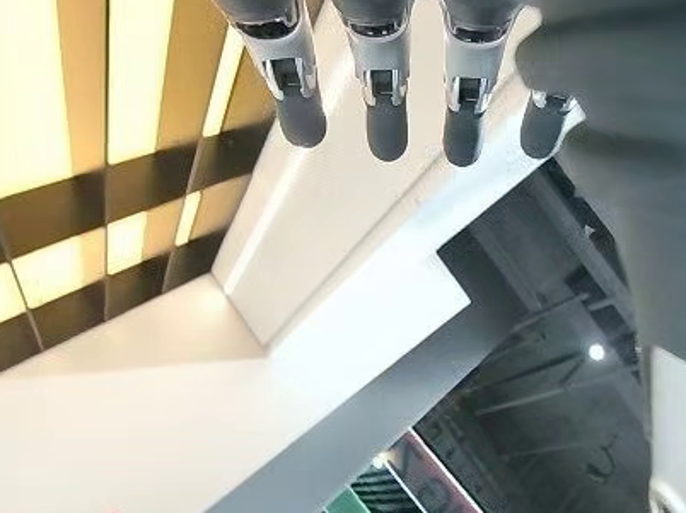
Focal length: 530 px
**Question:** Let me know the depth of the point at (649, 21).
**Answer:** Close to 5 centimetres.

**Question:** Let me know the depth of the point at (31, 386).
**Answer:** Close to 126 centimetres.

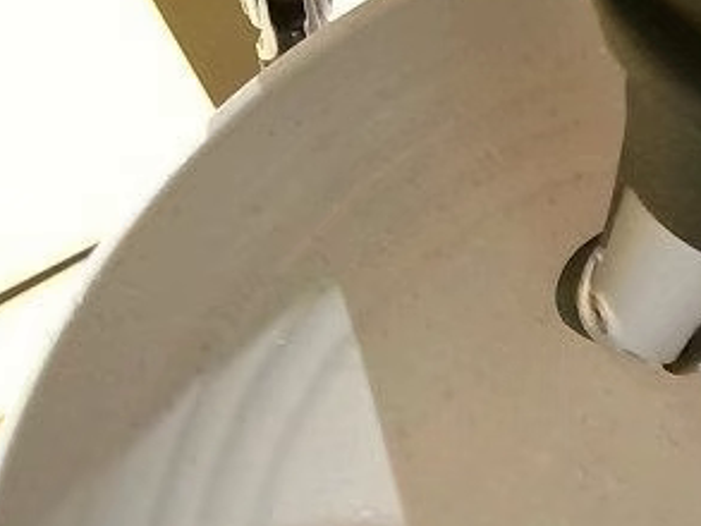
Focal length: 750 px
**Question:** Let me know the depth of the point at (82, 515).
**Answer:** Close to 13 centimetres.

**Question:** Let me know the depth of the point at (685, 355).
**Answer:** Close to 10 centimetres.

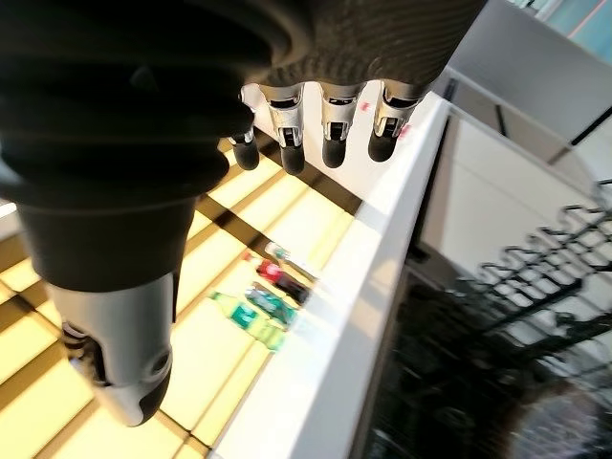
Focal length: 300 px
**Question:** Let me know the depth of the point at (212, 181).
**Answer:** Close to 7 centimetres.

**Question:** Let me know the depth of the point at (191, 61).
**Answer:** Close to 5 centimetres.

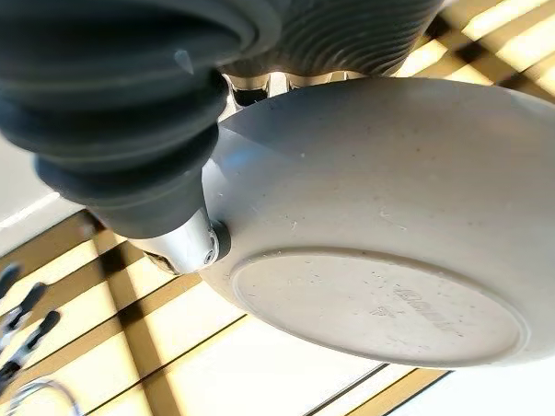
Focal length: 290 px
**Question:** Let me know the depth of the point at (201, 150).
**Answer:** Close to 7 centimetres.

**Question:** Let me know the depth of the point at (518, 213).
**Answer:** Close to 8 centimetres.

